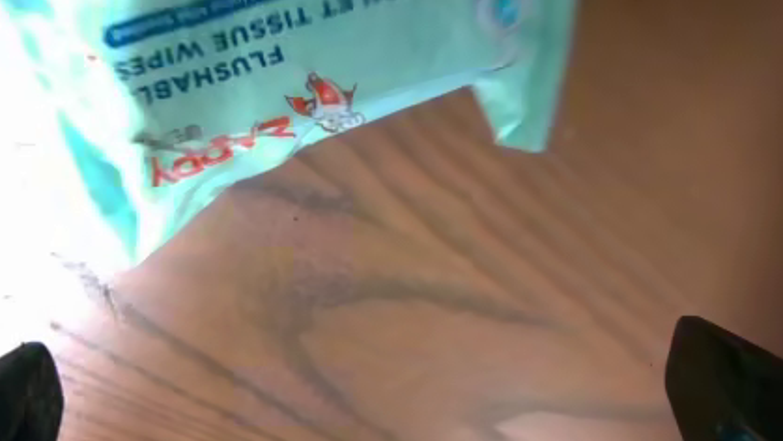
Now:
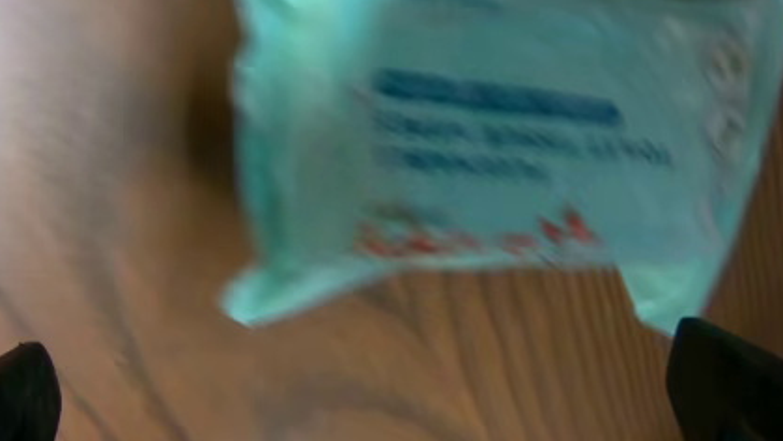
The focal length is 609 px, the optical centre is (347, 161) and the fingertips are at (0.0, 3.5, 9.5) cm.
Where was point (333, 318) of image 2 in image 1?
[284, 233]
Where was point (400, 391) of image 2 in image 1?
[387, 275]
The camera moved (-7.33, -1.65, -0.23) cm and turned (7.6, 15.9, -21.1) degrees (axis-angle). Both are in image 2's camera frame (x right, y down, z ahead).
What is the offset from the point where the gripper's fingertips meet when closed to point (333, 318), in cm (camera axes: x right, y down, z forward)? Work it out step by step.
In image 1: (284, 233)
Lens distortion: small
Corrected for the turn = (284, 233) rotated by (-7.6, -15.9, 21.1) degrees = (63, 261)
Shift in x = 63 - 333 = -270 px
Pixels from centre = 63 - 347 = -284 px
Depth = (focal length * move right - pixels from centre * move ahead) / shift = (609 * (-7.33) - (-284) * (-0.23)) / (-270) = (-4463.97 - 65.32) / (-270) = -4529.29 / (-270) = 16.8 cm
Right of the camera = (x - centre x) * depth / focal length = (333 - 347) * 16.8 / 609 = -0.4 cm
Down from the camera = (y - centre y) * depth / focal length = (318 - 161) * 16.8 / 609 = 4.3 cm
Offset = (right, down, depth) - fingertips = (-0.4, 4.3, 16.8) - (0.0, 3.5, 9.5) = (-0.4, 0.8, 7.3) cm
Between the fingers? no
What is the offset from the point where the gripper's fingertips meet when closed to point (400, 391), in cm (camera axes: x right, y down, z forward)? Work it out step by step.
In image 1: (387, 275)
Lens distortion: small
Corrected for the turn = (387, 275) rotated by (-7.6, -15.9, 21.1) degrees = (155, 340)
Shift in x = 155 - 400 = -245 px
Pixels from centre = 155 - 347 = -192 px
Depth = (focal length * move right - pixels from centre * move ahead) / shift = (609 * (-7.33) - (-192) * (-0.23)) / (-245) = (-4463.97 - 44.16) / (-245) = -4508.13 / (-245) = 18.4 cm
Right of the camera = (x - centre x) * depth / focal length = (400 - 347) * 18.4 / 609 = 1.6 cm
Down from the camera = (y - centre y) * depth / focal length = (391 - 161) * 18.4 / 609 = 6.9 cm
Offset = (right, down, depth) - fingertips = (1.6, 6.9, 18.4) - (0.0, 3.5, 9.5) = (1.6, 3.4, 8.9) cm
Between the fingers? no
